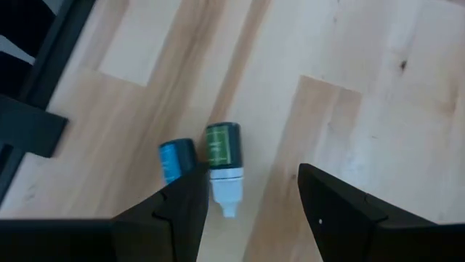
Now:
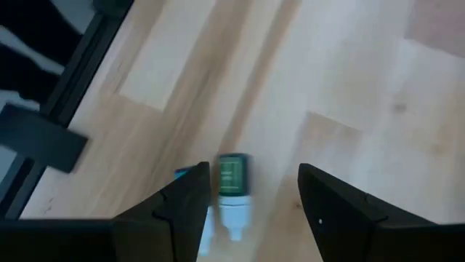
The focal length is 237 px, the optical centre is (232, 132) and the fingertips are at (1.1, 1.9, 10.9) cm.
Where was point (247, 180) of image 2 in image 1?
[239, 148]
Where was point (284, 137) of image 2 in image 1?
[278, 103]
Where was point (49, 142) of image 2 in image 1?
[27, 126]
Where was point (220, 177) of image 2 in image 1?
[208, 149]
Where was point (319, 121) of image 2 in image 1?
[315, 85]
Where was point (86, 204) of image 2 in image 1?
[70, 189]
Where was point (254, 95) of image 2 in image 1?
[244, 60]
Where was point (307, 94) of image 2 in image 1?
[300, 57]
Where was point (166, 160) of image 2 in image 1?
[152, 135]
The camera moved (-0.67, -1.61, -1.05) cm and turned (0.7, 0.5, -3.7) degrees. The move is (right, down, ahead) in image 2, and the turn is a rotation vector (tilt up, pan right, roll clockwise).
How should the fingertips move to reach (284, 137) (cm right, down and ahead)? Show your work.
Match in image 1: (278, 103)
Lens distortion: small
With the camera's turn undone = (278, 103) rotated by (-0.7, -0.5, 3.7) degrees = (277, 109)
Disparity in y = 109 - 137 = -28 px
Pixels from centre = 109 - 132 = -23 px
Depth = (focal length * move down - pixels from centre * move ahead) / disparity = (237 * (-1.61) - (-23) * (-1.05)) / (-28) = (-381.57 - 24.15) / (-28) = -405.72 / (-28) = 14.5 cm
Right of the camera = (x - centre x) * depth / focal length = (284 - 232) * 14.5 / 237 = 3.2 cm
Down from the camera = (y - centre y) * depth / focal length = (137 - 132) * 14.5 / 237 = 0.3 cm
Offset = (right, down, depth) - fingertips = (3.2, 0.3, 14.5) - (1.1, 1.9, 10.9) = (2.1, -1.6, 3.6) cm
Between the fingers? no
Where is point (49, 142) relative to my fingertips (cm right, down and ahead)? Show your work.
Match in image 1: (27, 126)
Lens distortion: small
With the camera's turn undone = (27, 126) rotated by (-0.7, -0.5, 3.7) degrees = (24, 115)
Disparity in y = 115 - 142 = -27 px
Pixels from centre = 115 - 132 = -17 px
Depth = (focal length * move down - pixels from centre * move ahead) / disparity = (237 * (-1.61) - (-17) * (-1.05)) / (-27) = (-381.57 - 17.85) / (-27) = -399.42 / (-27) = 14.8 cm
Right of the camera ~ -11.6 cm
Down from the camera ~ 0.6 cm
Offset = (right, down, depth) - fingertips = (-11.6, 0.6, 14.8) - (1.1, 1.9, 10.9) = (-12.7, -1.3, 3.9) cm
Between the fingers? no
